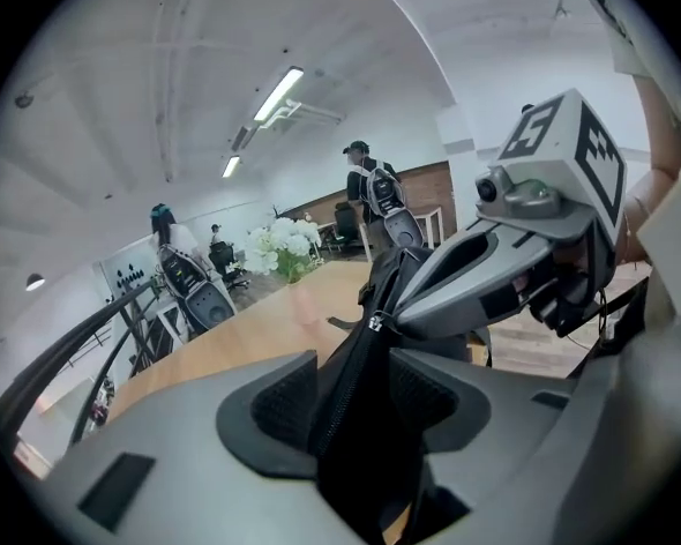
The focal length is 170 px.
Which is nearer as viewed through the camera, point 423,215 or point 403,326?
point 403,326

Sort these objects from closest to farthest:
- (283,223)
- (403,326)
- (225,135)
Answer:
(403,326), (283,223), (225,135)

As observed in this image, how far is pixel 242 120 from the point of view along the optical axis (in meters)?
2.638

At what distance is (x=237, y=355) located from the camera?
0.426 metres

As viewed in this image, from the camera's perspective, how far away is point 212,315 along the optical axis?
4.341 feet

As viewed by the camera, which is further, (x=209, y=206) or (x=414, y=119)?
(x=209, y=206)

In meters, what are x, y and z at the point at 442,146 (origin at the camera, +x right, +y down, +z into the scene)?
(1.512, -1.899, 2.005)

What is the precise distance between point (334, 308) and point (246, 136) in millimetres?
3613

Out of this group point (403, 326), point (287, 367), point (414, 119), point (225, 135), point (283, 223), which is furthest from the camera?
point (225, 135)

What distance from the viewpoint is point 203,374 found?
368 mm

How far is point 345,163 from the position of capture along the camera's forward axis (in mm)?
3105

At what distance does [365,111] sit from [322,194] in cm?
194.4

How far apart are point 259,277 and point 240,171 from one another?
3.483 meters

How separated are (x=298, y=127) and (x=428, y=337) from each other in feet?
15.351

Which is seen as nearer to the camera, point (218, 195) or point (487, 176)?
point (487, 176)

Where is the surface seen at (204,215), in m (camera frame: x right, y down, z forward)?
(-4.136, -1.697, 4.437)

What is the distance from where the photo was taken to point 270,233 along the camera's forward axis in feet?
1.115

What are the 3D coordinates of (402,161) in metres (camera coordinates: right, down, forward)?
(1.015, -1.864, 2.494)

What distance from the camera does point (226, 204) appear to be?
4.703 metres

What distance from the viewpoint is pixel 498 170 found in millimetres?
82

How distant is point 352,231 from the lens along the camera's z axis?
3.543 m

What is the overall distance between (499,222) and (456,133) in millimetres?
2704

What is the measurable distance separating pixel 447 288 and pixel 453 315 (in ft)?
0.057
